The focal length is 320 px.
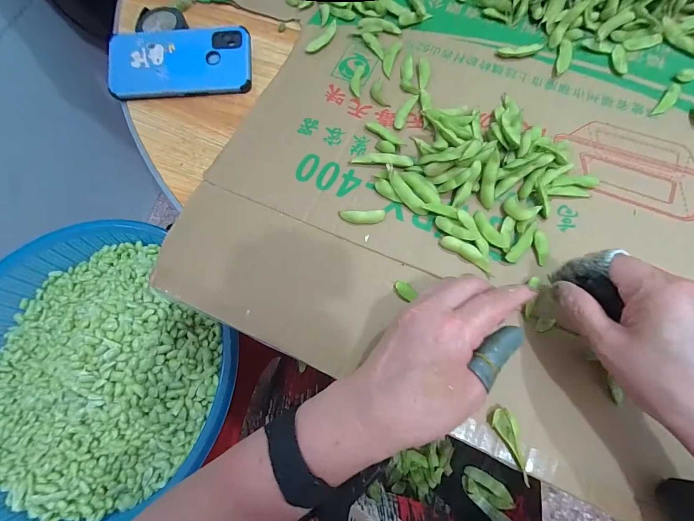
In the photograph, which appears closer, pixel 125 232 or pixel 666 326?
pixel 666 326

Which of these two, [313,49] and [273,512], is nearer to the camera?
[273,512]

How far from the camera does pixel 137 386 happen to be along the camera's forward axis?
0.380 m

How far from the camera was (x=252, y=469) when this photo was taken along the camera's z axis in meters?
0.218

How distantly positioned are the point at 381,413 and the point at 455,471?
314mm

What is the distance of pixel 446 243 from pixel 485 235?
3.6cm

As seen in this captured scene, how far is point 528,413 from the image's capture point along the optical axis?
0.829 ft

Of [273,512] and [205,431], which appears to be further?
[205,431]

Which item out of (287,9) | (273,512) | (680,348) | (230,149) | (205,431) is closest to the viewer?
(680,348)

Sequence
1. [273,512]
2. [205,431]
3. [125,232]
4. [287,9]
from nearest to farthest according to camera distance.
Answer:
1. [273,512]
2. [205,431]
3. [287,9]
4. [125,232]

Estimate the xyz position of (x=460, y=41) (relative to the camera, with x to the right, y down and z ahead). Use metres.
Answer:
(0.133, -0.257, 0.377)

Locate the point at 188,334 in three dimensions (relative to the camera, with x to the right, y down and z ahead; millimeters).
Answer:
(-201, 93, 409)

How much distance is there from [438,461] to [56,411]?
19.39 inches

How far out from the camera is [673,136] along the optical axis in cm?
32.4

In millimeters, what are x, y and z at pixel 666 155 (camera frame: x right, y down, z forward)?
(315, -103, 317)

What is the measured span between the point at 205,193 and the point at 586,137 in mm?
392

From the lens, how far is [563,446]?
24.3 centimetres

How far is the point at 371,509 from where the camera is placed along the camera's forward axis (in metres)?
0.354

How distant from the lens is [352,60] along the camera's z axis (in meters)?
0.375

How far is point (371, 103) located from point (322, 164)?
0.092 m

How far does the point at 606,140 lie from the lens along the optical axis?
32.9 centimetres

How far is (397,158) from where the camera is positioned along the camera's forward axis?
325mm

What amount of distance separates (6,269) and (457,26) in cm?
68.3
